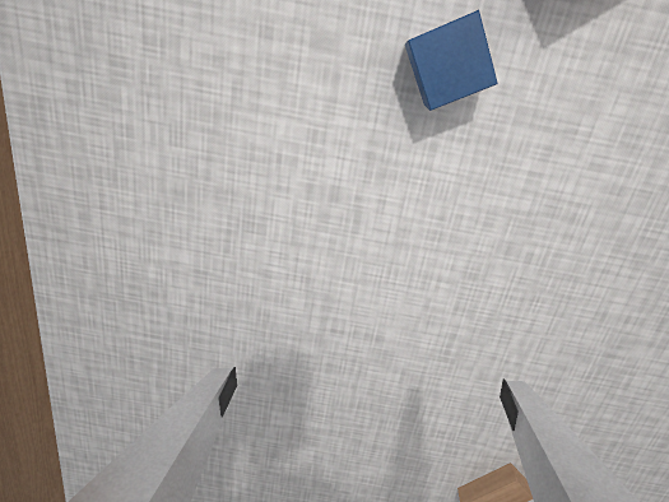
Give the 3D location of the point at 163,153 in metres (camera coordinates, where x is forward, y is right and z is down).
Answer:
(0.268, -0.111, -0.064)

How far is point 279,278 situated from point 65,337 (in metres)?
0.189

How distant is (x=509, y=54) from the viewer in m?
0.218

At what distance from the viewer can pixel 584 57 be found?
0.701 ft

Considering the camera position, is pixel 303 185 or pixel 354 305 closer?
pixel 303 185

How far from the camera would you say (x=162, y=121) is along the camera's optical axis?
260 mm

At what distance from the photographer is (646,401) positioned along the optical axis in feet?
1.004

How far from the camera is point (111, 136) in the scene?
0.268 m

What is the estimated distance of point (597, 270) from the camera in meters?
0.266

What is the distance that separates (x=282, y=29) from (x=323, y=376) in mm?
252

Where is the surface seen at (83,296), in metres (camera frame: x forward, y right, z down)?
(0.324, -0.191, 0.034)

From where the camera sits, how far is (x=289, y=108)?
0.246 metres

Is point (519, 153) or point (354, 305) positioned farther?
point (354, 305)

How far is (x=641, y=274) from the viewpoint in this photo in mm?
263

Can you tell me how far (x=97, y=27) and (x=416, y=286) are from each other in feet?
0.844

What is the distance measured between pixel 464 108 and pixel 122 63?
0.684 feet
